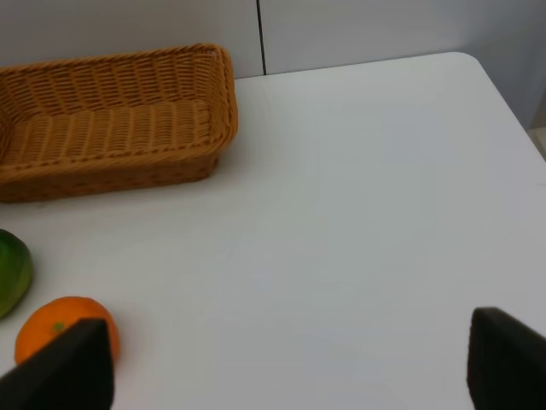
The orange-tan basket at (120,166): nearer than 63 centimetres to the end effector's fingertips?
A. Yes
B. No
A. Yes
